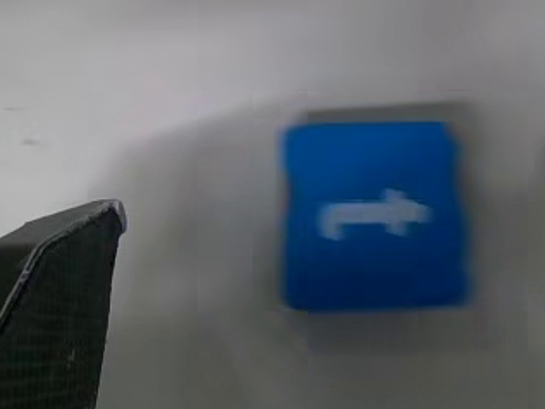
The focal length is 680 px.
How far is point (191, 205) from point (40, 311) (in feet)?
0.166

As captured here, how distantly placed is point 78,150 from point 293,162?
1.54 inches

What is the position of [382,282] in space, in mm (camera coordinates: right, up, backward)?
(18, -13, -112)

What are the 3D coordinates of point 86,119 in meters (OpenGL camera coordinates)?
(-0.034, 0.015, -0.124)

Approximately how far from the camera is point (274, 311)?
118mm

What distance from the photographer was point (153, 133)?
0.404 ft

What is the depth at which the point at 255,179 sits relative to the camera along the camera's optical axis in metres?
0.121

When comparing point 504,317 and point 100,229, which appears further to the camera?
point 504,317

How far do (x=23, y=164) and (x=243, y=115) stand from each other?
4.0cm

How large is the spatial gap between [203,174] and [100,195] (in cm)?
1.9

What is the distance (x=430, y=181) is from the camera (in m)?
0.114

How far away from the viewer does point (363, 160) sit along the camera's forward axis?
0.375 feet

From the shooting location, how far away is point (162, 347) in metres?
0.117

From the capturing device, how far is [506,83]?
12.4 centimetres

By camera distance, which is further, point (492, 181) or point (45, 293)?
point (492, 181)

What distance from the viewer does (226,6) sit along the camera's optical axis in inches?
4.94

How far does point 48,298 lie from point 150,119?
5.5 cm

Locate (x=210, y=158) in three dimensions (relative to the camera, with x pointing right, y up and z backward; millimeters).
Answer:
(-11, 8, -122)

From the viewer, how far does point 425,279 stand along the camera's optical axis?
11.2 centimetres

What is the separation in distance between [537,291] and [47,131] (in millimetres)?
92
